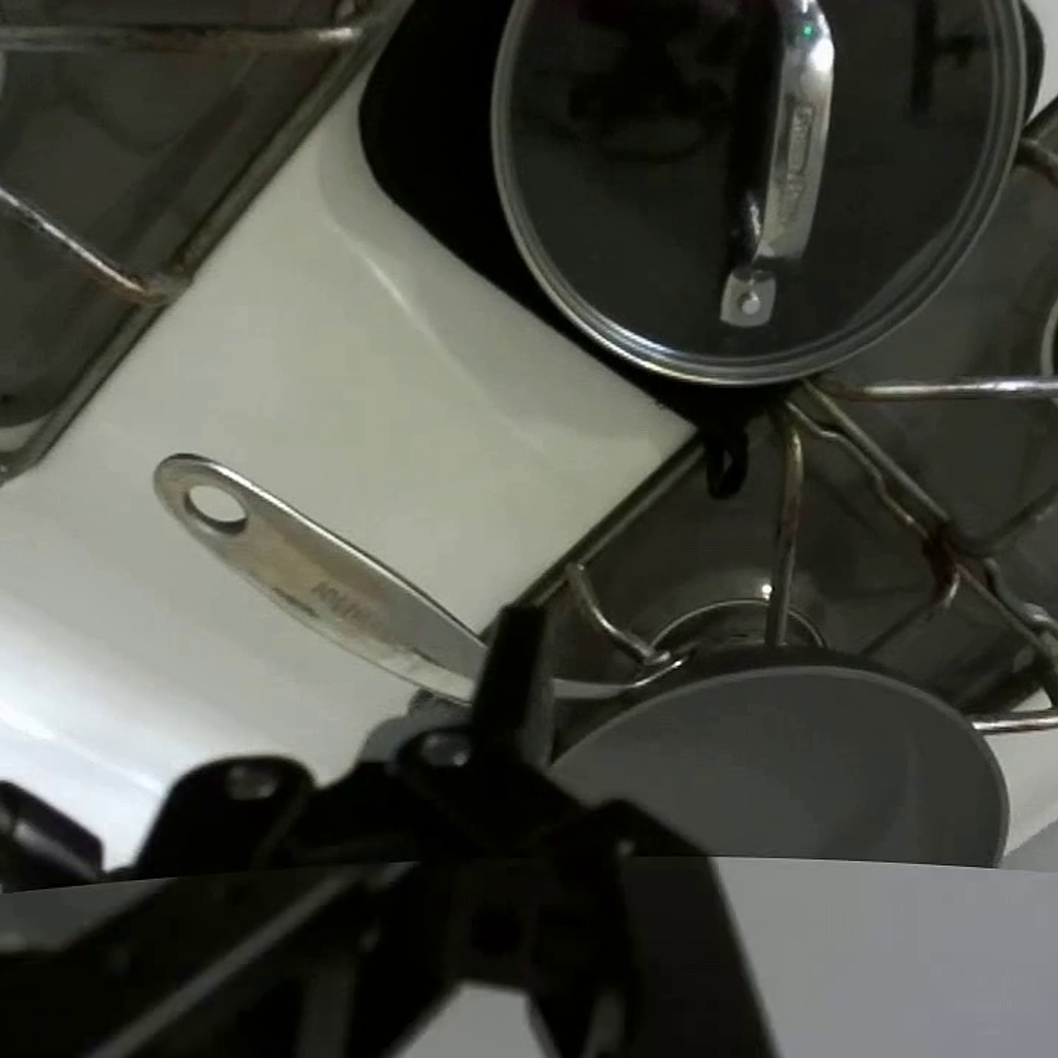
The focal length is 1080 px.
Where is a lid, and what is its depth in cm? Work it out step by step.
Pixel: (738, 237)
Endpoints: (500, 192), (997, 192)
Span in the image = 997 - 500 = 497 px
True span ≈ 16.9 cm
Depth = focal length * true span / span in the image = 1080 * 16.9 / 497 = 36.7 cm
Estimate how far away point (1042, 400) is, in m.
0.422
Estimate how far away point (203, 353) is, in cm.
36.7
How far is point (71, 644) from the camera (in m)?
0.421
